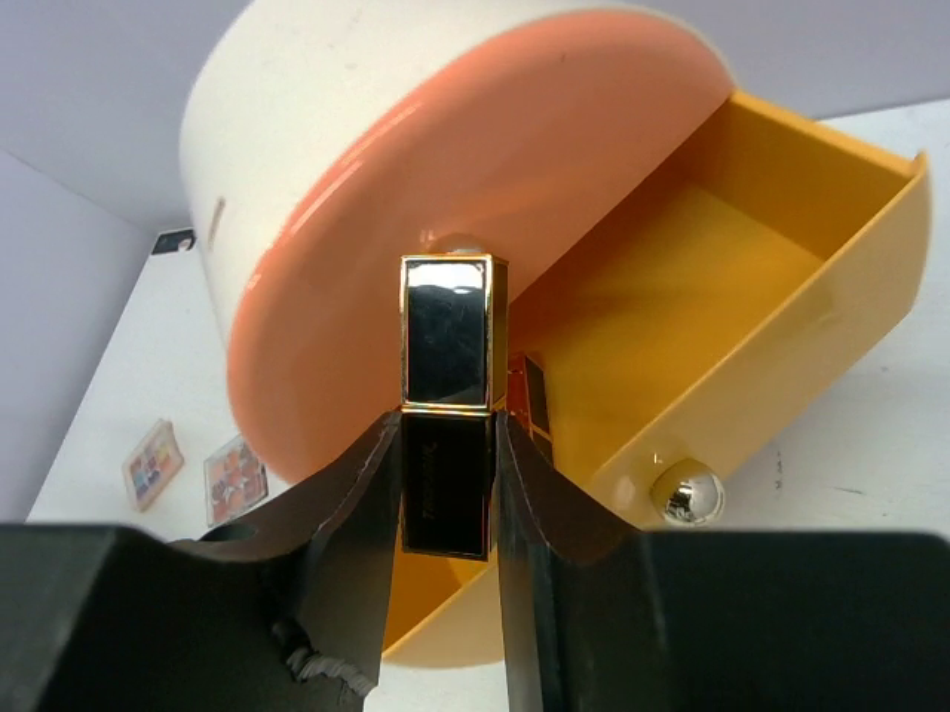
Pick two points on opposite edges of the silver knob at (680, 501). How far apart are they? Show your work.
Physical size ~ 2.2 cm
Opposite edges: (661, 515), (717, 477)
Size in pixels = sqrt((717 - 661)**2 + (515 - 477)**2) = 68 px
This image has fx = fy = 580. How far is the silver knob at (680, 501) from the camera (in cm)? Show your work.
Depth = focal length * physical size / size in pixels = 580 * 2.2 / 68 = 18.8 cm
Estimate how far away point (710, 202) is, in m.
0.262
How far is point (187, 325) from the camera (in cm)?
68.6
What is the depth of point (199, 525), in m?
0.529
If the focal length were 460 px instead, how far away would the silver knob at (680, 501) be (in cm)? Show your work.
Depth = focal length * physical size / size in pixels = 460 * 2.2 / 68 = 14.9 cm
